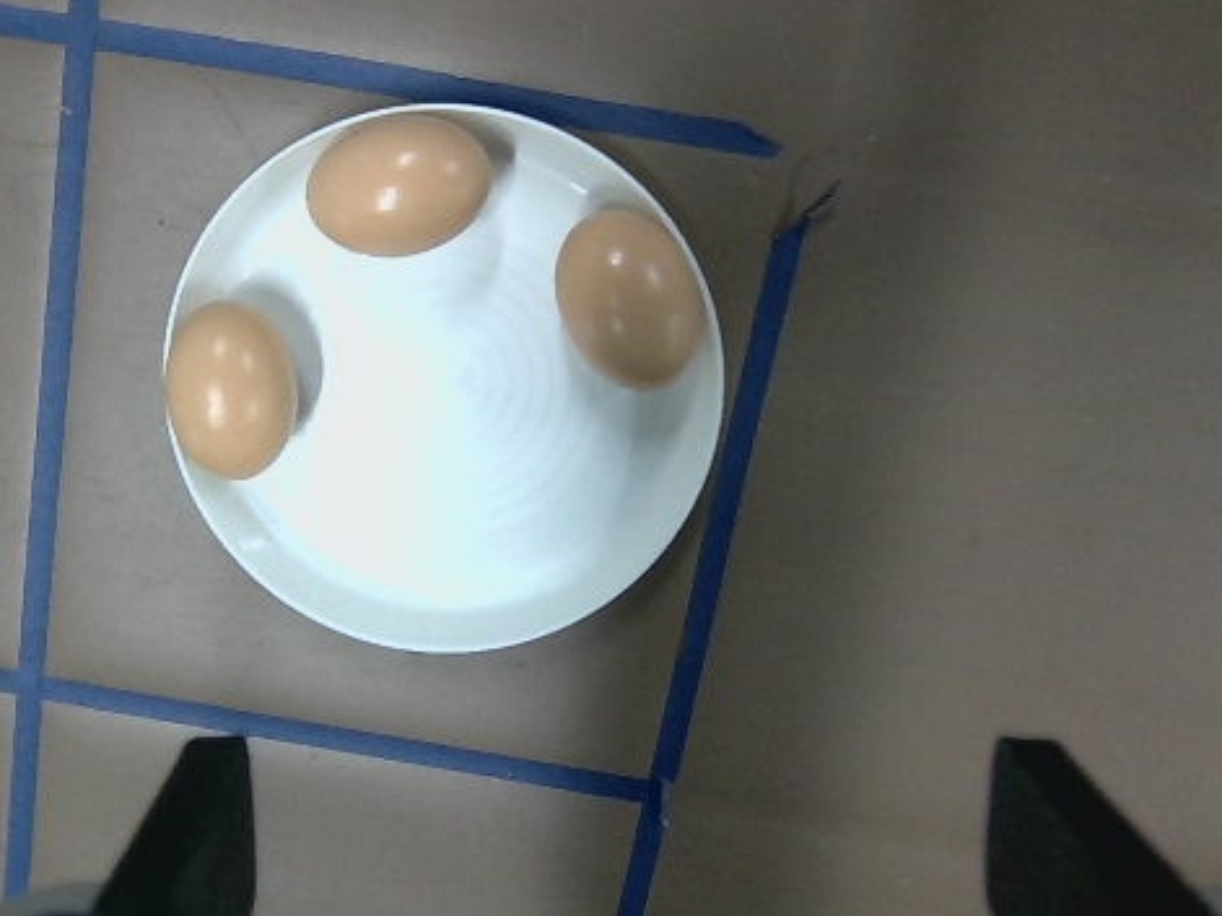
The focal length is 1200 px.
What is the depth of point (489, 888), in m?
0.455
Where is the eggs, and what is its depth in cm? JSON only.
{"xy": [400, 182], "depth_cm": 35.8}
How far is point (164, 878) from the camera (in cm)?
11.2
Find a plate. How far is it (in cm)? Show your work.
Position in the image: (460, 509)
Edges: (413, 108), (480, 648)
Size in pixels = √((480 - 413)² + (648 - 108)²) = 544 px
True size ≈ 18.5 cm
Distance from the camera = focal length × true size / size in pixels = 1200 × 18.5 / 544 = 40.8 cm
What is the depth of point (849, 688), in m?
0.426
